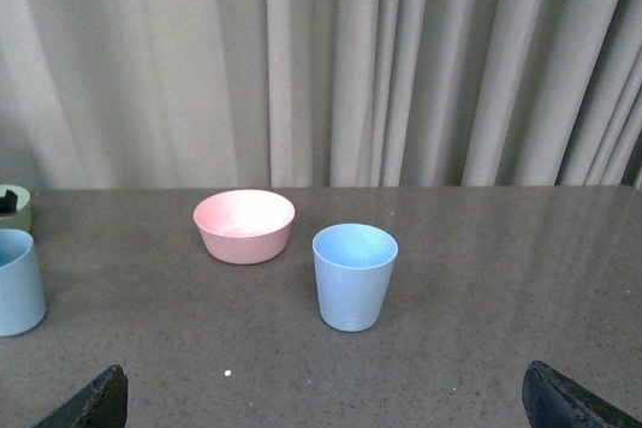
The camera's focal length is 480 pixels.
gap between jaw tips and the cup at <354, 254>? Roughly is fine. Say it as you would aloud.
three hundred eighty-two millimetres

